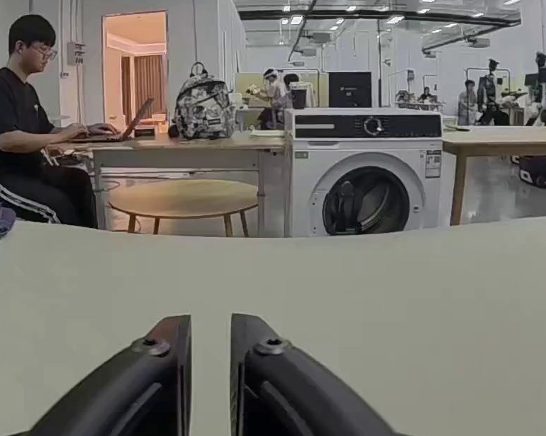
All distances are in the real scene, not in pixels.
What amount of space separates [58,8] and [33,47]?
15.723 feet

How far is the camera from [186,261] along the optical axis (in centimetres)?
84.4

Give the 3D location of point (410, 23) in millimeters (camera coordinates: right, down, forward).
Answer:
(2987, -3870, 7459)

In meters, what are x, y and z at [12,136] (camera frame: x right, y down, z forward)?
(-1.029, -0.293, 1.351)

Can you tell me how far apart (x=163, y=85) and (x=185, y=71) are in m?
0.511

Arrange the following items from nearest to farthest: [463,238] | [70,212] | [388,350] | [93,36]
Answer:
[388,350] → [463,238] → [70,212] → [93,36]

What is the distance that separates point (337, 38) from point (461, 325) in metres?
8.176

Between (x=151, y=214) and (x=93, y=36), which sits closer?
(x=151, y=214)

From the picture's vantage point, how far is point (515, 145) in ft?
4.894

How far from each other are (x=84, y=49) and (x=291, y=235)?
5990 mm

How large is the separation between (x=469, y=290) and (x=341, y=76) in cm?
772.4

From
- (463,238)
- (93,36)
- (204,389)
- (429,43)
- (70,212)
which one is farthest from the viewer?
(429,43)

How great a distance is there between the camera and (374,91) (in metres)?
7.883

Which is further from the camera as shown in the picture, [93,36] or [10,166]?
[93,36]

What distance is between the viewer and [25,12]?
4.898 m

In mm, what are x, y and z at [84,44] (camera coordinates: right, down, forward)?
(-3122, -2843, 5764)

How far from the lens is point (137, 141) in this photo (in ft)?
5.232

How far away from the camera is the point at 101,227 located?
1854 mm

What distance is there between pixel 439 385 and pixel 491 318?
20.4 centimetres

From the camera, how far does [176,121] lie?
1.726m

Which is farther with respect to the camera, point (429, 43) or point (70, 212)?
point (429, 43)

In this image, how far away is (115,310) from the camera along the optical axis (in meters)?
0.619

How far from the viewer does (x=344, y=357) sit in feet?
1.783
